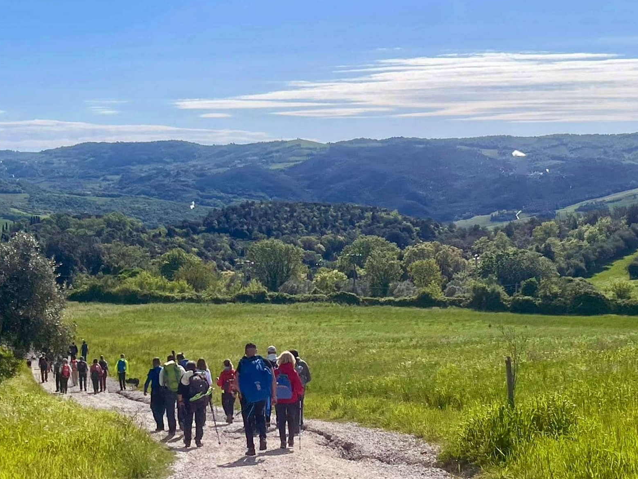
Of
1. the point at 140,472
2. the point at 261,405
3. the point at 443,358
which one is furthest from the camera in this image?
the point at 443,358

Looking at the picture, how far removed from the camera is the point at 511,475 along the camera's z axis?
11.0m

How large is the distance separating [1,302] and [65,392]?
8.86m

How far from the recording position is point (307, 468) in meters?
12.1

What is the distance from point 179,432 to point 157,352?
24145 millimetres

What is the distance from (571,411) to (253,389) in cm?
559

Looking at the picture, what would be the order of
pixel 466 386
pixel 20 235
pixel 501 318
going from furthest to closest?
pixel 501 318 > pixel 20 235 > pixel 466 386

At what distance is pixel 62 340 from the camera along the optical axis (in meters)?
24.4

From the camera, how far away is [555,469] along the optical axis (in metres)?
10.4

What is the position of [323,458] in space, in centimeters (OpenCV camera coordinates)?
(8, 384, 1351)

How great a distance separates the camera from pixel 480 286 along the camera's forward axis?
78.1m

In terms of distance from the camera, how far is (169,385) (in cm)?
1654

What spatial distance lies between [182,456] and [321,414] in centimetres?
703

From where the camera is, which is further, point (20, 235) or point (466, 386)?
point (20, 235)

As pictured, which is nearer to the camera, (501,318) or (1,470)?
(1,470)

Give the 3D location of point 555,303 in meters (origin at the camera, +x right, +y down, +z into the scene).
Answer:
(22.06, 5.96, 72.53)

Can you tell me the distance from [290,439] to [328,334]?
131 ft

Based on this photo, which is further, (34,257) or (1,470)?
(34,257)

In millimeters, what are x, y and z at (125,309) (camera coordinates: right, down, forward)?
(-19713, 7101, 78170)

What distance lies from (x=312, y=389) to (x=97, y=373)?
9.51 metres

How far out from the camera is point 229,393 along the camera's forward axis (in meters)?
19.5

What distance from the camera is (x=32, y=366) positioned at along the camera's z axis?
44147 millimetres

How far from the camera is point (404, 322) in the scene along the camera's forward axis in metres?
64.8
